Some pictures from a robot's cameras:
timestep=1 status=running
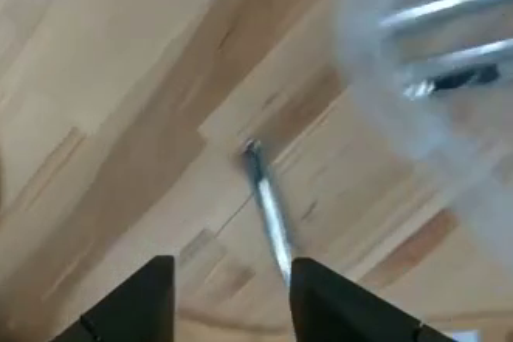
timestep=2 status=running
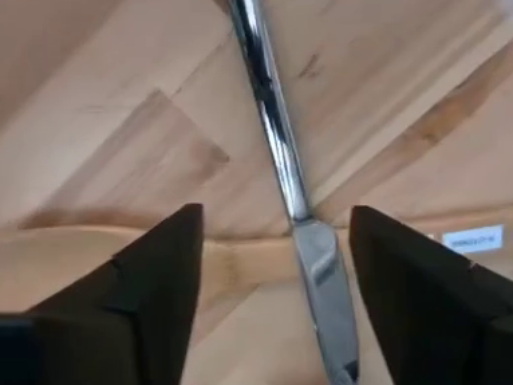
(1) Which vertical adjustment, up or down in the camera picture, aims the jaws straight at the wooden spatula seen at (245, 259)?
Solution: down
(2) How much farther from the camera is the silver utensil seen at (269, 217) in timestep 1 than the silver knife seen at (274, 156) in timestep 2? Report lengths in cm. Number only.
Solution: 11.5
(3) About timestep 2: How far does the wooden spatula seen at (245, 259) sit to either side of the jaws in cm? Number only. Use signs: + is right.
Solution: -0.5
